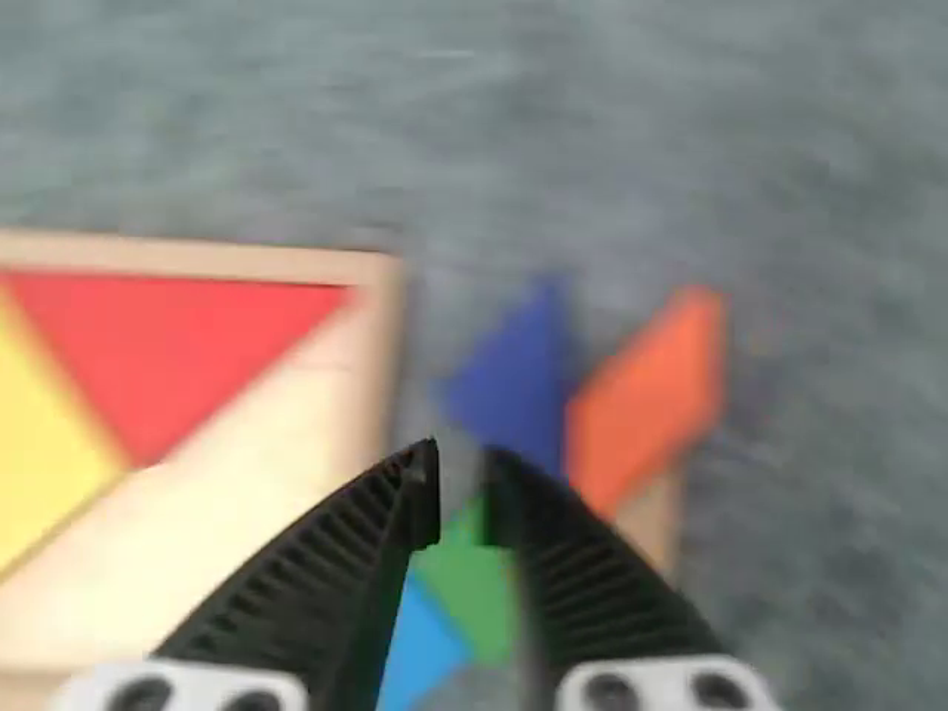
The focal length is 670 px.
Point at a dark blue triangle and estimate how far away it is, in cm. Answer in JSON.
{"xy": [511, 378], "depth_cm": 17.7}
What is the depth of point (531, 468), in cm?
12.2
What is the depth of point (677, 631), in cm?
8.3
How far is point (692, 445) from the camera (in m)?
0.184
